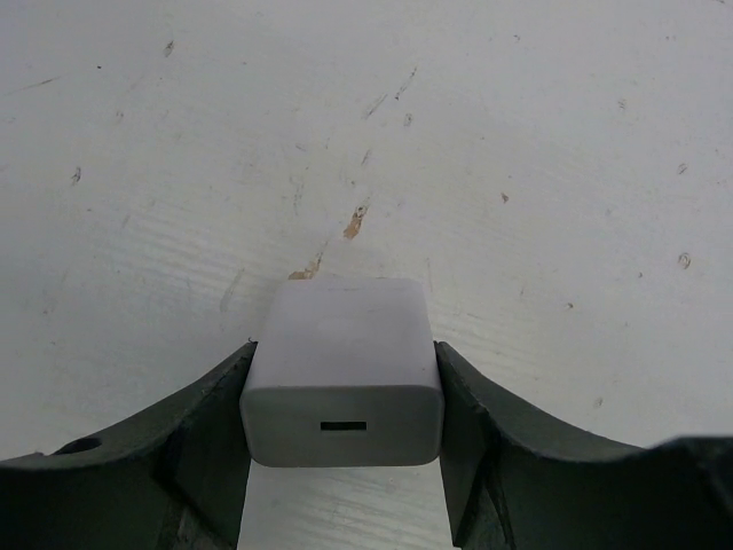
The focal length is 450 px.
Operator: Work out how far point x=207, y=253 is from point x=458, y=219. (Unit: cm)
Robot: 10.5 cm
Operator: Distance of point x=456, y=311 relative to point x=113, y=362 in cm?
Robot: 13.5 cm
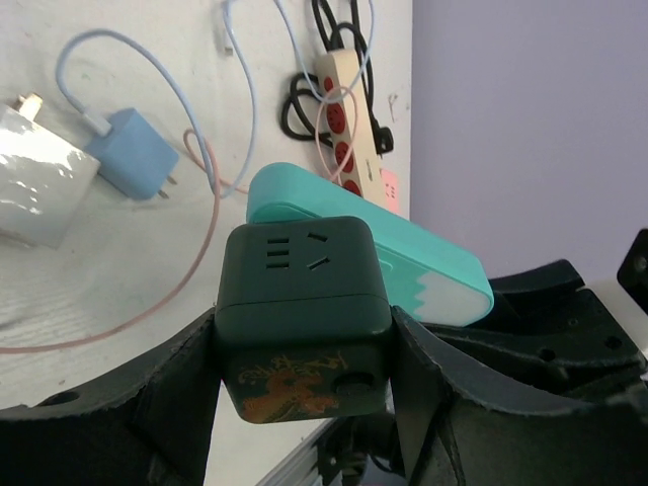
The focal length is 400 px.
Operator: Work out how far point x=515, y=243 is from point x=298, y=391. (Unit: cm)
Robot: 68.4 cm
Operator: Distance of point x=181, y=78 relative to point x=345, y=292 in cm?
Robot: 25.6 cm
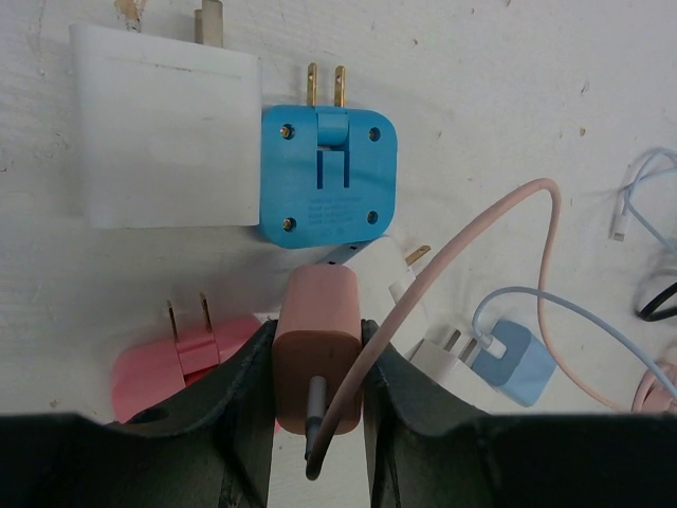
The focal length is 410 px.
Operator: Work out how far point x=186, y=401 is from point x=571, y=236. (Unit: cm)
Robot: 29.1 cm
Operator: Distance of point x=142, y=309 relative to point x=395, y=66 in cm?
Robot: 15.2 cm
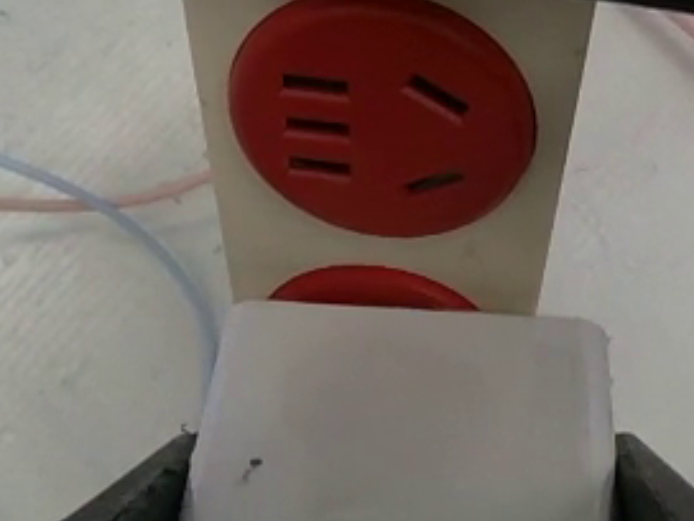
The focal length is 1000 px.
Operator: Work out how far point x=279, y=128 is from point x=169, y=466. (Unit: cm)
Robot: 4.5 cm
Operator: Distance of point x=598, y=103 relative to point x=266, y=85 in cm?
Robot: 23.2 cm
